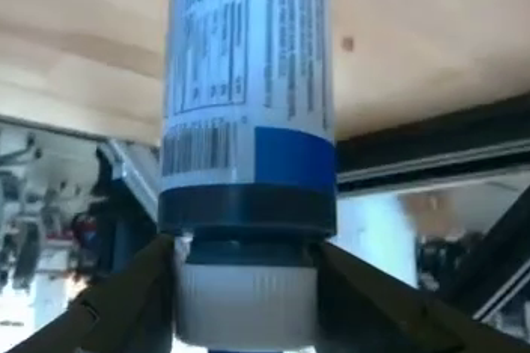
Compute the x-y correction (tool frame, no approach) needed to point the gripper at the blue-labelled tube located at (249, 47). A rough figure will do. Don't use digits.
zero centimetres left, then five centimetres up
